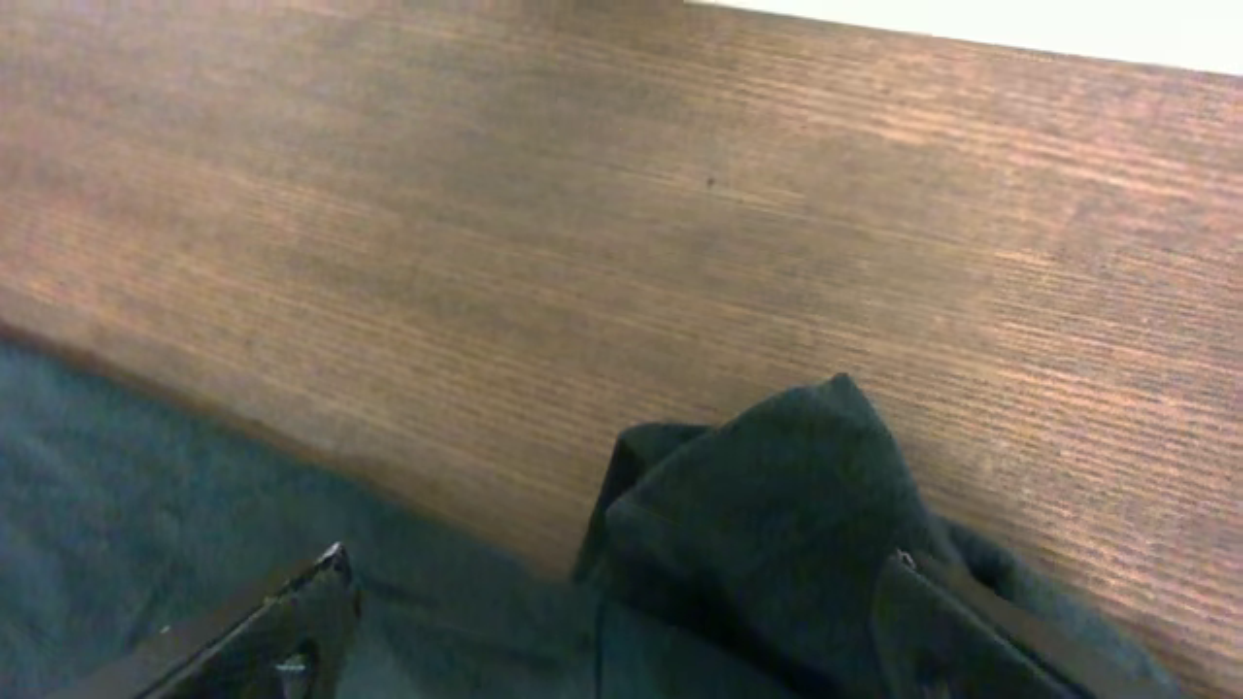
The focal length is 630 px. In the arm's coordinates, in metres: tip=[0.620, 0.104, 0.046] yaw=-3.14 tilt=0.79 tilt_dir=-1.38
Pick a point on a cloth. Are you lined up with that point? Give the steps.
Cloth: pixel (744, 593)
Spot straight below the gripper: (646, 578)
Offset right in the picture ≈ 0.019 m
Offset up in the picture ≈ -0.003 m
Picture right, in the arm's axes = (cos(yaw), sin(yaw)) = (cos(-3.14), sin(-3.14)) = (-1.000, -0.002)
Picture up, in the arm's axes = (-sin(yaw), cos(yaw)) = (0.002, -1.000)
Move = offset right * picture right + offset up * picture up = 0.019 * (-1.000, -0.002) + (-0.003) * (0.002, -1.000) = (-0.019, 0.003) m
New position = tip + move = (0.620, 0.104) + (-0.019, 0.003) = (0.601, 0.107) m
Length of the move = sqrt((-0.019)^2 + 0.003^2) = 0.019 m
Lined up (within 0.02 m)? 0.019 < 0.02, so yes
